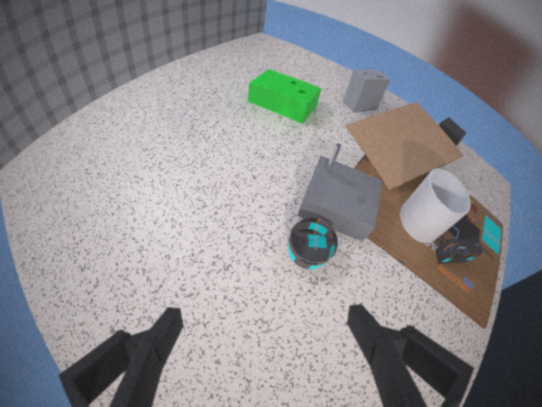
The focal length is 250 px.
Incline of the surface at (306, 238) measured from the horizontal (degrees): 0
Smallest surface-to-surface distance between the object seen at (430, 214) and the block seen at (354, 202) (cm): 5.0
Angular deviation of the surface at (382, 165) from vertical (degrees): 71
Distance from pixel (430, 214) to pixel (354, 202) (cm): 10.3
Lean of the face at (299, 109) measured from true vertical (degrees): 0
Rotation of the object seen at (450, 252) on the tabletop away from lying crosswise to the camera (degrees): 1
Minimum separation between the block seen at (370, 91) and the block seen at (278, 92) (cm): 6.7
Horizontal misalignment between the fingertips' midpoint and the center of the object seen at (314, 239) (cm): 11.9
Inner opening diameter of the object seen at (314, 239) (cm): 5.4
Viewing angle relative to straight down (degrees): 34
